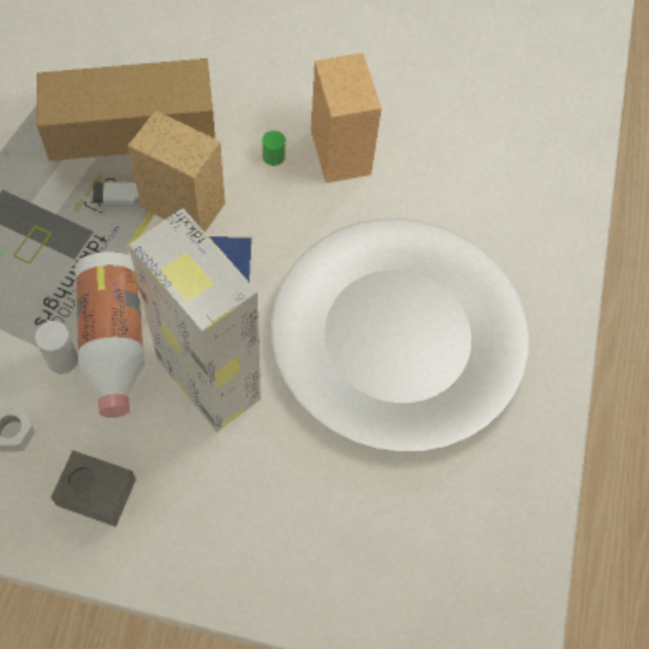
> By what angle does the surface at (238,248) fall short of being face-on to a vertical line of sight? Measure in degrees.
Approx. 0°
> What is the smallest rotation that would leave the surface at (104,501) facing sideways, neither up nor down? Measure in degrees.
Approx. 90°
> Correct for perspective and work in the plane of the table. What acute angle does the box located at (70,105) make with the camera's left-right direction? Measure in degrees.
Approx. 8°
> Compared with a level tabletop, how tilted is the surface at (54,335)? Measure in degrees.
Approx. 0°
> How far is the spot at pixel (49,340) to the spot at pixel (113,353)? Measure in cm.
Approx. 6.8cm
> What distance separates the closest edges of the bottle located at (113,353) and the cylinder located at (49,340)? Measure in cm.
Approx. 0.5cm
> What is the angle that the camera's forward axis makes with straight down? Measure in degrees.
Approx. 26°
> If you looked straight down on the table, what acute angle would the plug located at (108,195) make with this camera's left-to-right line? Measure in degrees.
Approx. 2°
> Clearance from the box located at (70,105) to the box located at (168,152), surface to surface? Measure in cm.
Approx. 3.3cm
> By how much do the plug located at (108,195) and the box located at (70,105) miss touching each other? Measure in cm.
Approx. 4.3cm
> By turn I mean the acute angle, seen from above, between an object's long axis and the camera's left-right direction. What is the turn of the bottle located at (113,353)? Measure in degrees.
Approx. 82°
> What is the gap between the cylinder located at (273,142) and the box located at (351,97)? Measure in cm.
Approx. 3.6cm
